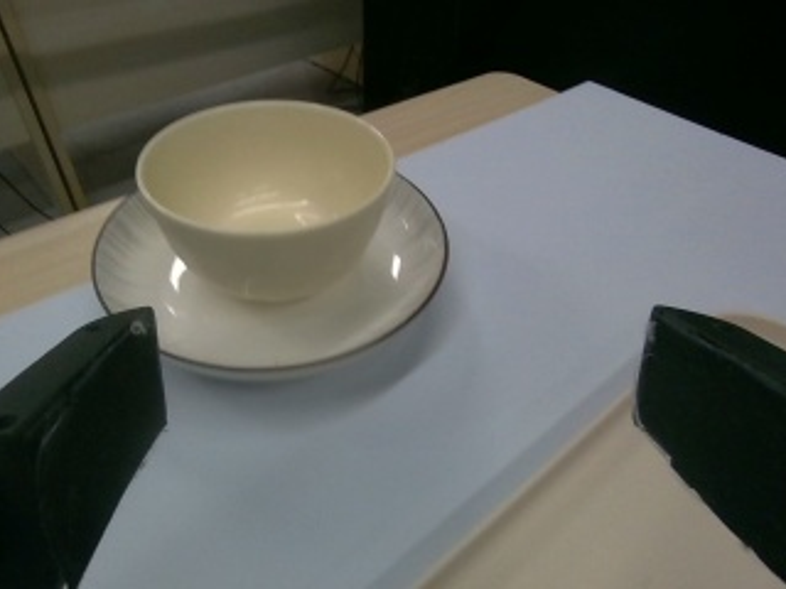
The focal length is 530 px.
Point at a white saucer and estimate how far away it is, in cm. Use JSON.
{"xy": [234, 337], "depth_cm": 25.6}
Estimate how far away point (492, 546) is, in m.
0.189
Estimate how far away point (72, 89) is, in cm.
123.3
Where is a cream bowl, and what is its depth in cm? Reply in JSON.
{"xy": [266, 173], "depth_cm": 30.7}
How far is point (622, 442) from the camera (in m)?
0.222
